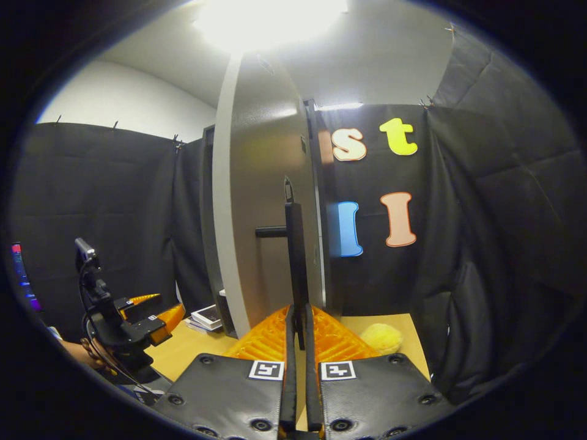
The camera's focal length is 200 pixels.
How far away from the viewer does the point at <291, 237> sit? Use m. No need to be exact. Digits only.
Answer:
0.12
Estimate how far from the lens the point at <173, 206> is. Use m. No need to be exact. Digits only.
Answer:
1.21
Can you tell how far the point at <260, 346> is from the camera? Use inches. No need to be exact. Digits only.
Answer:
3
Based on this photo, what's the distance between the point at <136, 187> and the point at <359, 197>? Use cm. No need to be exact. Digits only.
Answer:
151
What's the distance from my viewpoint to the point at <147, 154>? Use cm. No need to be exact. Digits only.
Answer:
119
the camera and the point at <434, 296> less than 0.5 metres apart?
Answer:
No
